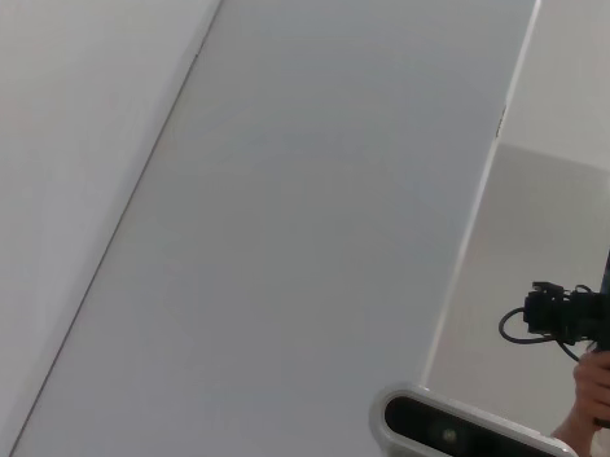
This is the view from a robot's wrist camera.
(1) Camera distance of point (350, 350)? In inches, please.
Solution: 33.8 inches from the camera.
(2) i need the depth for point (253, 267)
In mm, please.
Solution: Close to 899 millimetres.
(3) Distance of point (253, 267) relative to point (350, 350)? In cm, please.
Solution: Looks like 14.5 centimetres.
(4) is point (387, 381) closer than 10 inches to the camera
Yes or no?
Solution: No.
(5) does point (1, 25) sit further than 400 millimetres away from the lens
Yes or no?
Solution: Yes.
